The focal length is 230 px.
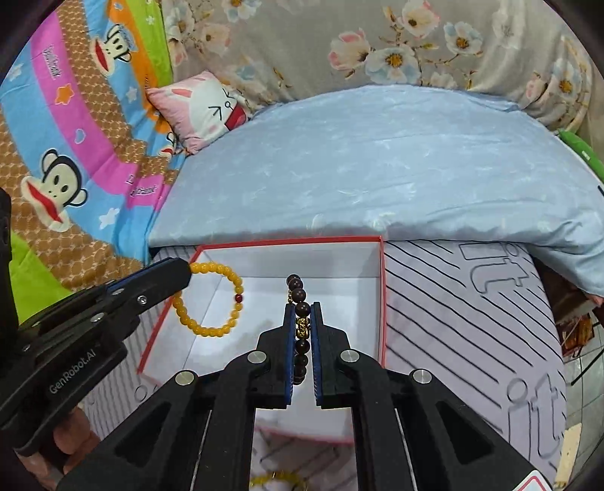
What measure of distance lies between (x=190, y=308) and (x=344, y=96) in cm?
88.1

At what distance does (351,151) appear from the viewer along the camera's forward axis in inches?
16.96

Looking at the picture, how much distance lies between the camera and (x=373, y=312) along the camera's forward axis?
0.235 m

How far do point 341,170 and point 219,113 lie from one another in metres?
0.682

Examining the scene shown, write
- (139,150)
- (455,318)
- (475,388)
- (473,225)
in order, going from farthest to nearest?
(139,150)
(473,225)
(455,318)
(475,388)

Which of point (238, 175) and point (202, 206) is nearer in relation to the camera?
point (202, 206)

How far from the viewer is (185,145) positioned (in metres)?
0.728

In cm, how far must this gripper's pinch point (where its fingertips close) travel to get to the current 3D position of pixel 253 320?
15.6

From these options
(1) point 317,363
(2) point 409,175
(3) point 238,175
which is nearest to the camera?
(1) point 317,363

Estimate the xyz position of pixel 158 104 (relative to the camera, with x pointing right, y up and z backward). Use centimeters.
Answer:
(-54.4, 56.2, -61.9)

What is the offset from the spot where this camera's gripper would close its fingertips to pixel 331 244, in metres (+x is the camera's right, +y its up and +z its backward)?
(0.028, 0.047, -0.114)

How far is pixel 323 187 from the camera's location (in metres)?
0.362

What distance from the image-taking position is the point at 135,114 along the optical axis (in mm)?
531

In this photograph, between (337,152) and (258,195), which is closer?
(258,195)

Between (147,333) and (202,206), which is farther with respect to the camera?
(202,206)

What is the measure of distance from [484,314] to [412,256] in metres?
0.117

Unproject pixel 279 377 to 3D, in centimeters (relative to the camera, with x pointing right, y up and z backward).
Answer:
(-0.8, -4.2, -7.2)

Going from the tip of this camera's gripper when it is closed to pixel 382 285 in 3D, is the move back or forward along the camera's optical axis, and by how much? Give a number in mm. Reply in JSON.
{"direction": "forward", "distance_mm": 62}

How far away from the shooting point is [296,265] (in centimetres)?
28.0

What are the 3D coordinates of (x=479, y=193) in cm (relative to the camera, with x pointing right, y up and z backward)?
(26.4, 9.0, -26.9)

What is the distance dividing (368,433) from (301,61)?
1051 millimetres

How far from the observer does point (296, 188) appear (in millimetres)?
380

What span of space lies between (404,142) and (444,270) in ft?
1.014

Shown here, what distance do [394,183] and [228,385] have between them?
13.47 inches

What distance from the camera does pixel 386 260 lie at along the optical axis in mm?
275

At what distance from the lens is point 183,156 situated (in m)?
0.699

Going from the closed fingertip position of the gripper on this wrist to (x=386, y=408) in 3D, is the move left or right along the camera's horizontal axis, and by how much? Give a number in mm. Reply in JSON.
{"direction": "right", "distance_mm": 23}
